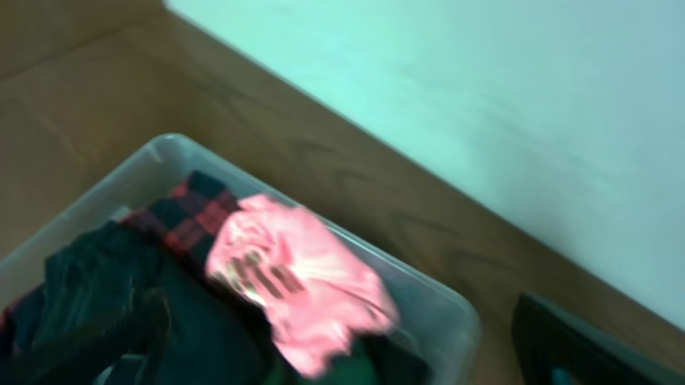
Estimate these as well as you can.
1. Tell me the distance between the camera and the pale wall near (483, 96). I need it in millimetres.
roughly 418 mm
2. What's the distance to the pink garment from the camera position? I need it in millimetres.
roughly 338 mm
